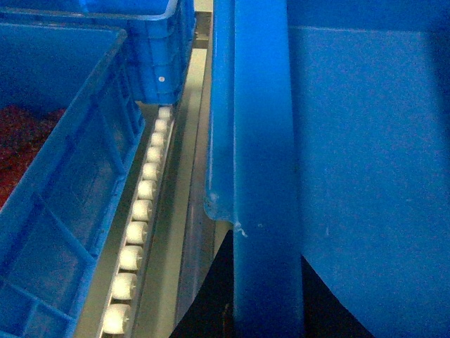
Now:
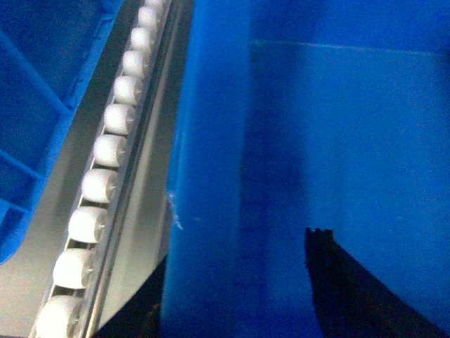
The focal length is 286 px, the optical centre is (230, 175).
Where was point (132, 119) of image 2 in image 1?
[141, 258]
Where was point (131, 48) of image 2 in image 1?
[138, 198]
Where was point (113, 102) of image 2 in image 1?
[126, 245]
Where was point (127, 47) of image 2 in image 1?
[136, 197]
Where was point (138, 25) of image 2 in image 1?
[144, 179]
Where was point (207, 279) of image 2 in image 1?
on the gripper
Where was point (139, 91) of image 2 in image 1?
[146, 234]
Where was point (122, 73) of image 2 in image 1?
[133, 220]
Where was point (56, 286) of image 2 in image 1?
out of view
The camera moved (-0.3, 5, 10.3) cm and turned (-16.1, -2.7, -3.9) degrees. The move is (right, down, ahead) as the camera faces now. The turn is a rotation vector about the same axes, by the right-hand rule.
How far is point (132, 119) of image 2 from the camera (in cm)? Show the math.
In image 1: (141, 258)
Lens distortion: small
Without the rotation = (141, 258) rotated by (16.1, 2.7, 3.9) degrees = (156, 170)
Disparity in y = 170 − 119 = 51 px
Pixels from centre = 170 − 175 = -5 px
Depth = (focal length × move down − pixels from centre × move ahead) ÷ disparity = (286 × 5 − (-5) × 10.3) ÷ 51 = (1430 − (-51.5)) ÷ 51 = 1481.5 ÷ 51 = 29.0 cm
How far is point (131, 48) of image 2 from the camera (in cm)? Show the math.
In image 1: (138, 198)
Lens distortion: small
Without the rotation = (138, 198) rotated by (16.1, 2.7, 3.9) degrees = (152, 111)
Disparity in y = 111 − 48 = 63 px
Pixels from centre = 111 − 175 = -64 px
Depth = (focal length × move down − pixels from centre × move ahead) ÷ disparity = (286 × 5 − (-64) × 10.3) ÷ 63 = (1430 − (-659.2)) ÷ 63 = 2089.2 ÷ 63 = 33.2 cm
